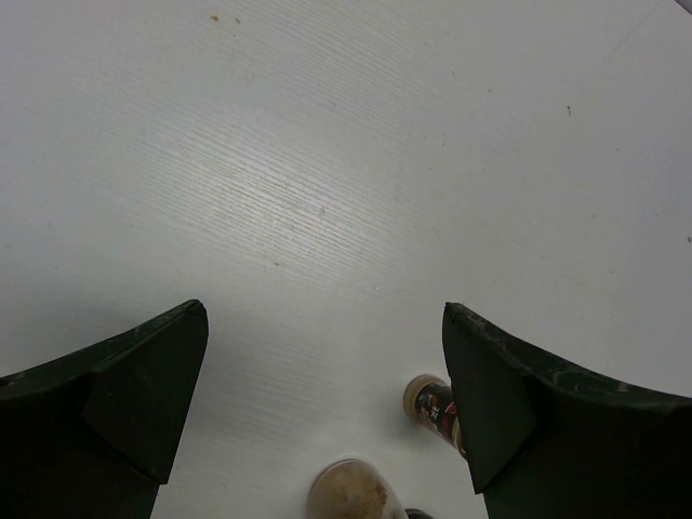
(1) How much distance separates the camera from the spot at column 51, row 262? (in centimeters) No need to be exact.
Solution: ~26 cm
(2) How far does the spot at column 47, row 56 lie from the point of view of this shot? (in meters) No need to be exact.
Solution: ~0.26 m
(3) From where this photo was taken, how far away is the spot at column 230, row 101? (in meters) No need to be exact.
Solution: ~0.29 m
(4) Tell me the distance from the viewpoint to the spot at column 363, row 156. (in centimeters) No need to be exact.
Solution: ~33 cm
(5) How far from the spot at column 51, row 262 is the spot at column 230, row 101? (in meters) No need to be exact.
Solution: ~0.16 m
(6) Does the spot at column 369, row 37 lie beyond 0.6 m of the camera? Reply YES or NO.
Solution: NO
